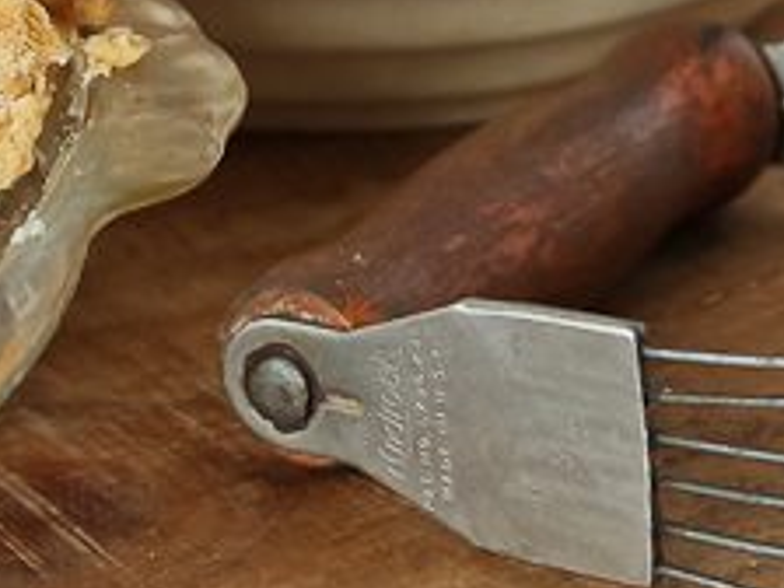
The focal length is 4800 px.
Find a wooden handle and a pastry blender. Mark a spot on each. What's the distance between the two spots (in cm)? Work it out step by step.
Wooden handle: at (554, 187), depth ≈ 48.4 cm
Pastry blender: at (729, 432), depth ≈ 47.6 cm
Offset in the image plane ≈ 2.9 cm
Depth offset = 48.4 − 47.6 = 0.8 cm
Total distance = √(offset in the image plane² + depth offset²) = √(2.9² + 0.8²) = 3.0 cm
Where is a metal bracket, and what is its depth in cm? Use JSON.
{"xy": [474, 421], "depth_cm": 45.0}
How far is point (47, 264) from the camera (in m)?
0.440
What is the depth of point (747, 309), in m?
0.503
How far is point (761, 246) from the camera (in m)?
0.516
